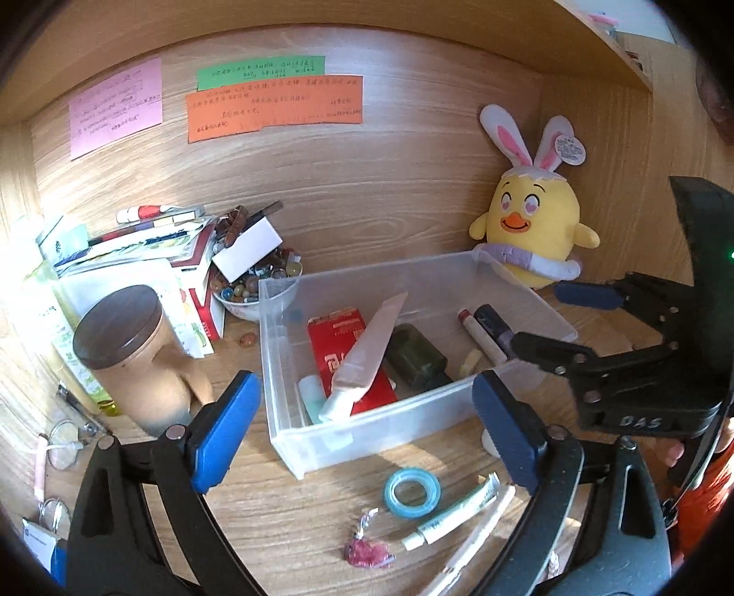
The camera depth at the point at 412,279 is 30.5 cm.
In terms of distance to the camera, between the point at 571,386 and the point at 213,328 the larger belongs to the point at 213,328.
The distance from the camera to the point at 423,387 exceeds that to the point at 410,521 by 7.5 cm.
A straight line from the point at 603,246 to the point at 571,386 would be 35.0 cm long.
